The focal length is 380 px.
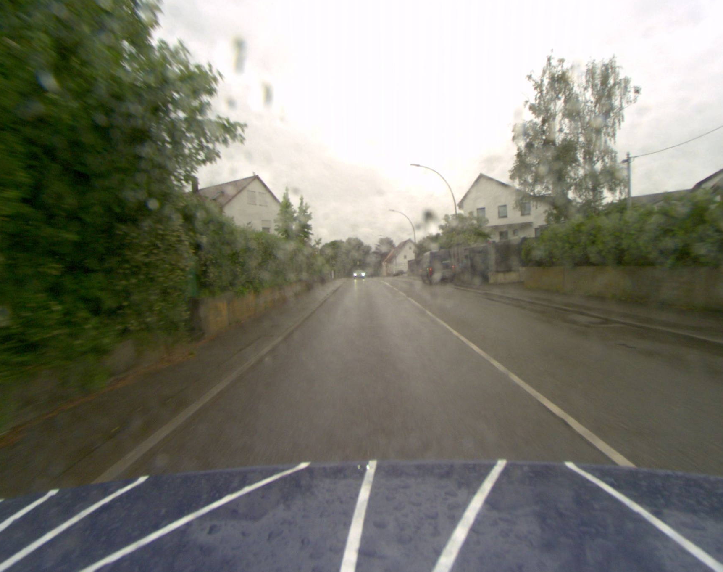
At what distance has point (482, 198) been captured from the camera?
40.7 metres

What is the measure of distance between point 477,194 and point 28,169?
4145cm

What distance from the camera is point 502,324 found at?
33.4 ft

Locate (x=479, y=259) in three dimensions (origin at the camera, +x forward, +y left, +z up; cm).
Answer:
(2683, -845, 189)

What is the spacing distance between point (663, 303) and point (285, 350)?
31.4ft

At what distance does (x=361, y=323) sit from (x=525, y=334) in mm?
4484

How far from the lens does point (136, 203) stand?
503cm

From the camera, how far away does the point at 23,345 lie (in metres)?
4.12

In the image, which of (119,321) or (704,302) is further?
(704,302)

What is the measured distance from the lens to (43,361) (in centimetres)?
431

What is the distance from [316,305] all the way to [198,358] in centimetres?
845

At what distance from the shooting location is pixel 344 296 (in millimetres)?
21168

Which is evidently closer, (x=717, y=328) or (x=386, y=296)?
(x=717, y=328)

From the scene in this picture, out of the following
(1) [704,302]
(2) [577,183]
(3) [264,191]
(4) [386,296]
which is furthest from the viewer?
(3) [264,191]

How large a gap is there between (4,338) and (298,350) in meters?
4.63

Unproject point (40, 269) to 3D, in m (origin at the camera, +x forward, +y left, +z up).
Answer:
(4.46, 3.62, 0.20)

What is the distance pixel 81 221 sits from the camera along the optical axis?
446cm

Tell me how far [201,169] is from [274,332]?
485cm

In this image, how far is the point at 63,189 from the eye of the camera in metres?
5.02

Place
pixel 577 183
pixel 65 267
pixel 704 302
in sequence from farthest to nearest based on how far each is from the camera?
pixel 577 183 → pixel 704 302 → pixel 65 267

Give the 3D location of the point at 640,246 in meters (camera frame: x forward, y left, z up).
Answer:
(10.61, -8.00, 1.13)

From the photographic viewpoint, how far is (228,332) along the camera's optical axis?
976cm

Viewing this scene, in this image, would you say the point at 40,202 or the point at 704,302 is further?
the point at 704,302
